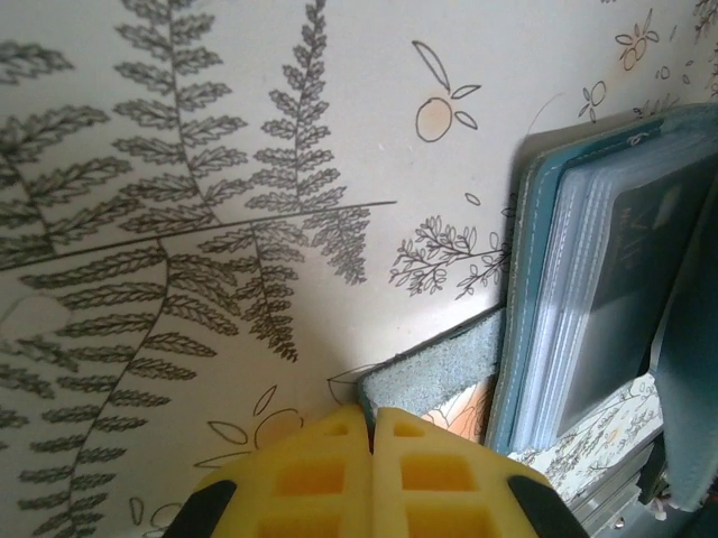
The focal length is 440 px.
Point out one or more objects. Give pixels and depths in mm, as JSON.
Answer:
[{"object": "teal strap", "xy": [438, 362], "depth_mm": 108}]

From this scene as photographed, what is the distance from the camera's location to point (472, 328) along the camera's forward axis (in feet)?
0.364

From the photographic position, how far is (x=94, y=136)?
5.1cm

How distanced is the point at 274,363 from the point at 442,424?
64mm

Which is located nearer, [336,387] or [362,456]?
[362,456]

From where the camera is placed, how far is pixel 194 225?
0.062 metres

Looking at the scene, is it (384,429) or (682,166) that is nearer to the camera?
(384,429)

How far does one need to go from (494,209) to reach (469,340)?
34 millimetres

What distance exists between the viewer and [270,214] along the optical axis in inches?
2.67

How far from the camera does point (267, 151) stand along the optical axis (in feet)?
0.209

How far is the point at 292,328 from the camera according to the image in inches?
3.12

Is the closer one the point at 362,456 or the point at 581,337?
the point at 362,456

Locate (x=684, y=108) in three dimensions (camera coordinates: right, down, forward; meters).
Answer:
(0.092, -0.046, 0.124)

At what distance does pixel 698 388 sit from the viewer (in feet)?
0.404

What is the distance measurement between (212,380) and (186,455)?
16mm

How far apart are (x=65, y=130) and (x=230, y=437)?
0.058 m

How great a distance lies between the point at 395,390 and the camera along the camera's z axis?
10.2 cm

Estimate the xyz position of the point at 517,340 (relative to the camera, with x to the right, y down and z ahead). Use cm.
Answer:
(4.0, 1.8, 11.3)
